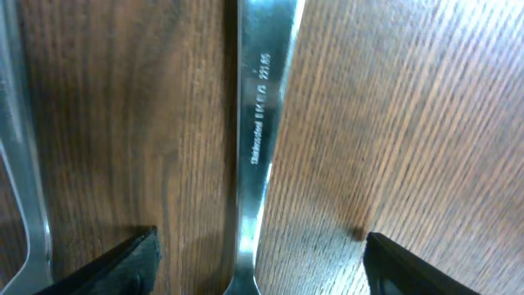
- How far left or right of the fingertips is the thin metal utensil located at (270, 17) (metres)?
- 0.003 metres to the right.
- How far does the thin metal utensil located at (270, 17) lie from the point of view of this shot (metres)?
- Around 0.069 metres.
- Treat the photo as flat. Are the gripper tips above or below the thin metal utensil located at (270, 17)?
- Below.
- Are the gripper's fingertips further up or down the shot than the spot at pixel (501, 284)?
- Up.
